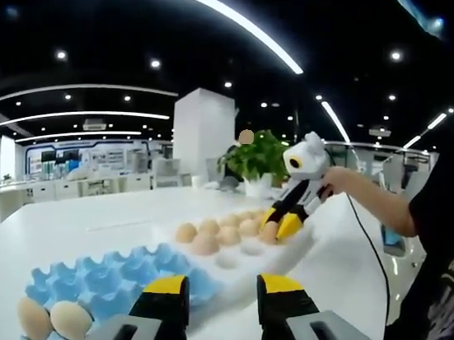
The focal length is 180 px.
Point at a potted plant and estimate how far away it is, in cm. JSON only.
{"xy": [257, 161], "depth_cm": 76.1}
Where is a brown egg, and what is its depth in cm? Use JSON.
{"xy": [204, 245], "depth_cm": 25.1}
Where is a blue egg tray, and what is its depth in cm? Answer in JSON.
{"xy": [107, 286], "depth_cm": 15.2}
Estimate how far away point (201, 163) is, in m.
3.501
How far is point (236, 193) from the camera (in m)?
0.998
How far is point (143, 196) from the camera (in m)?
0.849
